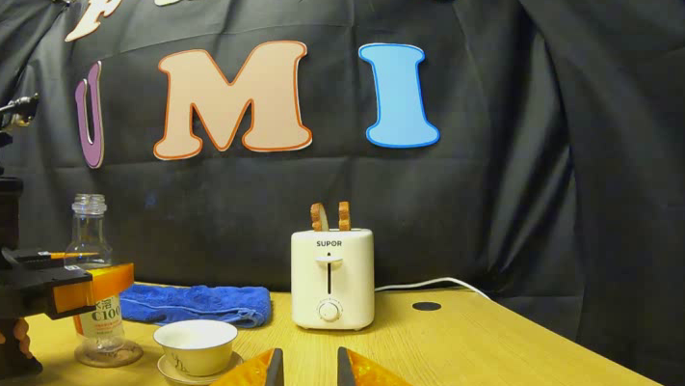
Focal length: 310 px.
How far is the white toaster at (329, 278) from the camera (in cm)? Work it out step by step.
Actual span ≈ 12.4 cm
Edges: (291, 278), (373, 278)
Span in pixels = 373 - 291 = 82 px
Depth = focal length * actual span / span in pixels = 310 * 12.4 / 82 = 46.9 cm
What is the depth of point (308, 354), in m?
0.365
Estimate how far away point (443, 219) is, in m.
0.633
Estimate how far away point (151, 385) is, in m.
0.255
